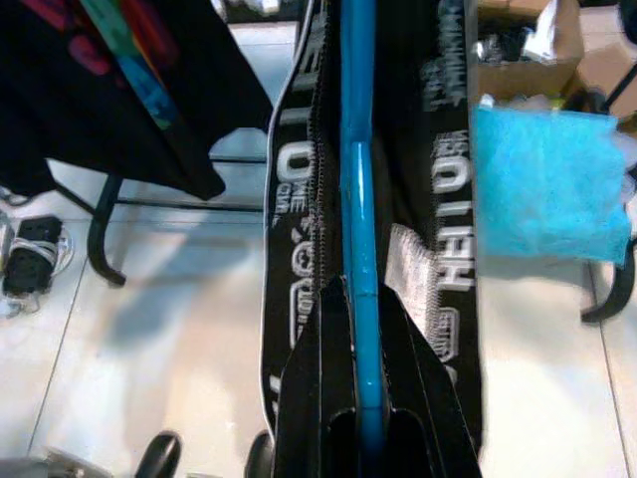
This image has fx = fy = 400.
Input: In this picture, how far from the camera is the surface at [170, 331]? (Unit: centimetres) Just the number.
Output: 84.2
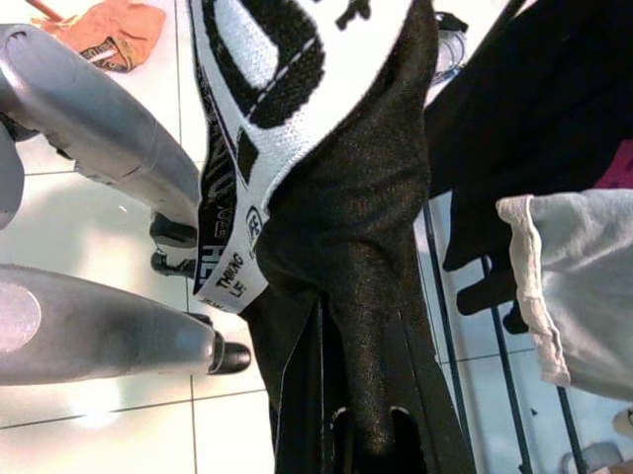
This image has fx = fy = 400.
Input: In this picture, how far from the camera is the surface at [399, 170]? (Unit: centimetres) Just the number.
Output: 7.1
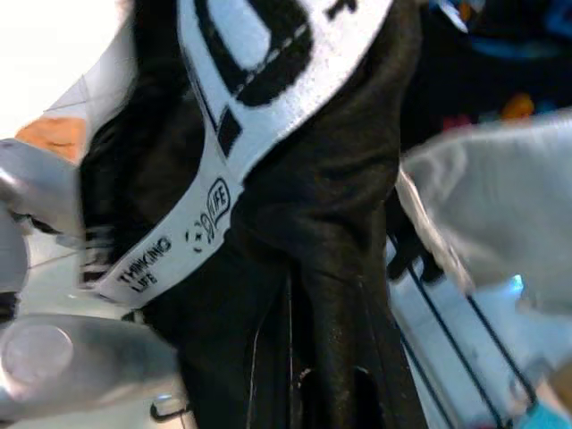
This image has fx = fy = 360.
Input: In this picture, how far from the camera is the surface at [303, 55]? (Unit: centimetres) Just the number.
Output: 7.6
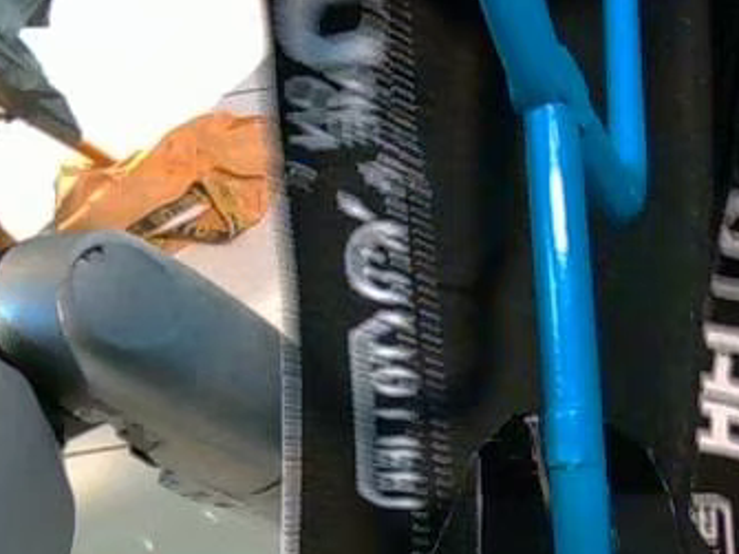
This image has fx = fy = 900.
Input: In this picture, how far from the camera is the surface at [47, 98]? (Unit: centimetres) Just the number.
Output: 87.4
